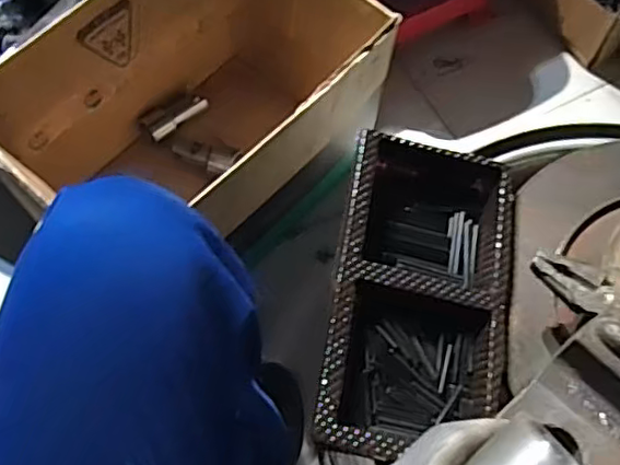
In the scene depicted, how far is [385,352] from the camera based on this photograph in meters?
0.448

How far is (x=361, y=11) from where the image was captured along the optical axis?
673 millimetres

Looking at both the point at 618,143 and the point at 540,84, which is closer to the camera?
the point at 618,143

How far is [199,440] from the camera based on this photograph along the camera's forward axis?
1.152 ft

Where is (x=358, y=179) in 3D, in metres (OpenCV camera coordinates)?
(0.033, -0.037, 0.459)

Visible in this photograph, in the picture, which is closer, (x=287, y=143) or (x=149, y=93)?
(x=287, y=143)

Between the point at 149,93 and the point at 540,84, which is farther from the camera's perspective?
the point at 540,84

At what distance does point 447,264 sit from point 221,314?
7.85 inches

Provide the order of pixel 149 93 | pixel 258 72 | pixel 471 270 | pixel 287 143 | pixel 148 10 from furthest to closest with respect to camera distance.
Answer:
pixel 258 72 > pixel 149 93 > pixel 148 10 > pixel 287 143 > pixel 471 270

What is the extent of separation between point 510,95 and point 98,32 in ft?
1.860

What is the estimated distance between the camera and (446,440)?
0.953 ft

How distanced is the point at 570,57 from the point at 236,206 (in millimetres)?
597

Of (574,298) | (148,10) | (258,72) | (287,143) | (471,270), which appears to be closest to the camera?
(574,298)

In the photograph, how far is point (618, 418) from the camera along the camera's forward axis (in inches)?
15.53

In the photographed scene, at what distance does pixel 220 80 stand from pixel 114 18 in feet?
0.822

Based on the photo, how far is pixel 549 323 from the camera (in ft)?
1.525

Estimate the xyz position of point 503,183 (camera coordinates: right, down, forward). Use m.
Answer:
(0.140, -0.036, 0.488)

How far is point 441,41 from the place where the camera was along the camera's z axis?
3.108 feet

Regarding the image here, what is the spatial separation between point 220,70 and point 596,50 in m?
0.520

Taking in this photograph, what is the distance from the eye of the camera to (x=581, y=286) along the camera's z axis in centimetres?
42.3

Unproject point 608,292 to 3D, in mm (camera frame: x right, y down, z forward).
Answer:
(183, 37, 422)

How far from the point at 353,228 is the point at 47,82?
40.1 cm

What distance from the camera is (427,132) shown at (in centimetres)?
90.9
